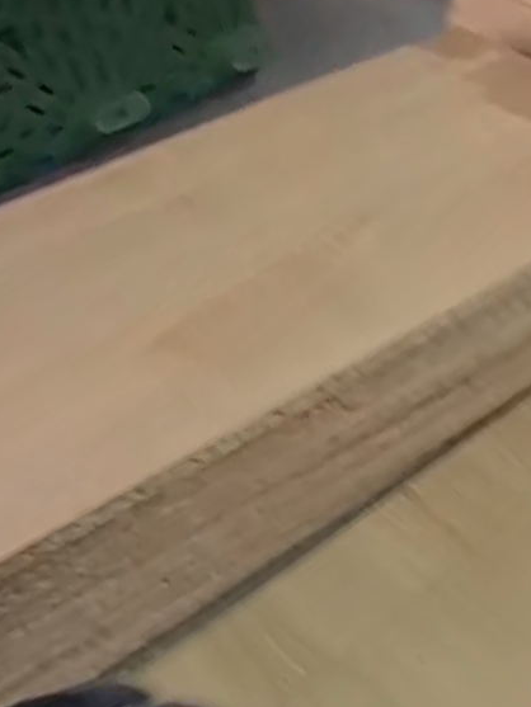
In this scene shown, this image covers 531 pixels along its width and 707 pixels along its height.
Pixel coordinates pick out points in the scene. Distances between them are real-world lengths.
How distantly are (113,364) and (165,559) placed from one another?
0.282 ft

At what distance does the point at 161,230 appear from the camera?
1.343 ft

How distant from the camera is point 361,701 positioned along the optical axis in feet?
1.188

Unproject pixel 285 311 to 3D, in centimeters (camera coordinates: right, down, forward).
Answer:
(0.8, -1.7, 36.5)

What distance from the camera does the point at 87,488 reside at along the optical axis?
297 millimetres

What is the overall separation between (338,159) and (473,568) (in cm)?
22.0

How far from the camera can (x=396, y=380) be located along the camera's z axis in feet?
1.239

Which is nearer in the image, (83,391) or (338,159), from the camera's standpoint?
(83,391)

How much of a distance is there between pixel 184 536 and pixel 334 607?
0.090m

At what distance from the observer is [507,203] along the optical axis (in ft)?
1.365

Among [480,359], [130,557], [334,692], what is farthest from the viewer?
[480,359]

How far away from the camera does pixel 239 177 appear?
0.442 meters

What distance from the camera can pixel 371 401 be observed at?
0.375 metres

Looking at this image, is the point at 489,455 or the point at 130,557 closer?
the point at 130,557

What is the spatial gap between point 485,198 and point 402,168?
0.046 meters

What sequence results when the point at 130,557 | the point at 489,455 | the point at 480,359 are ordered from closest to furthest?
the point at 130,557
the point at 480,359
the point at 489,455

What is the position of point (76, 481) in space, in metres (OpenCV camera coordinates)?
(-0.070, 0.048, 0.301)

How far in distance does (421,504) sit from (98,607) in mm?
179

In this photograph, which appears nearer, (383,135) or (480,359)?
(480,359)

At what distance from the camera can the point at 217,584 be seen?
15.58 inches

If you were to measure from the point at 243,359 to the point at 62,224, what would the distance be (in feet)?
0.436

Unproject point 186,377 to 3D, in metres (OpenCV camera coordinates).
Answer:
(-0.033, 0.011, 0.341)

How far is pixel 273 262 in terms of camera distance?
39.0cm
